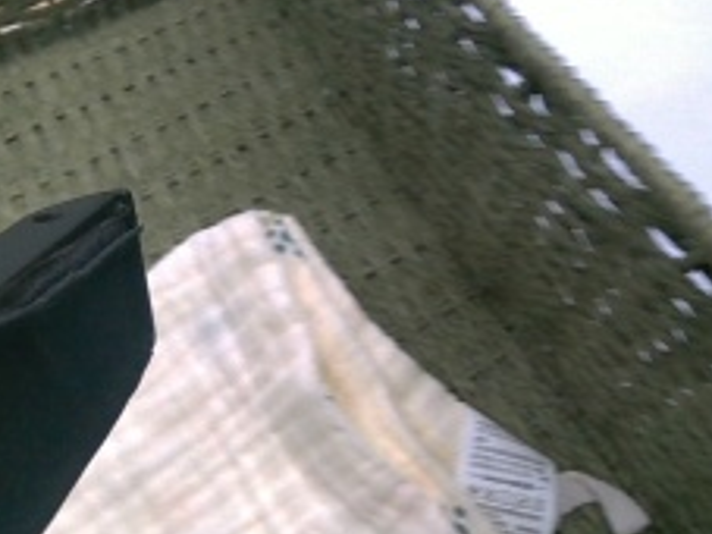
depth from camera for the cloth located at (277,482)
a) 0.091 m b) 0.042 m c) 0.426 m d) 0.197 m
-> d
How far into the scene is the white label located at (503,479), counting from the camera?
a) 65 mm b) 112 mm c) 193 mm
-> c
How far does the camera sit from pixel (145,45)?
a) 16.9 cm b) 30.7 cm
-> b
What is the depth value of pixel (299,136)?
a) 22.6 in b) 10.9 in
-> b
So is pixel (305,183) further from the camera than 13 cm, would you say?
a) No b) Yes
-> b
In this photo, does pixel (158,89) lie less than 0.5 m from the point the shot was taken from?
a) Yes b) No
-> a
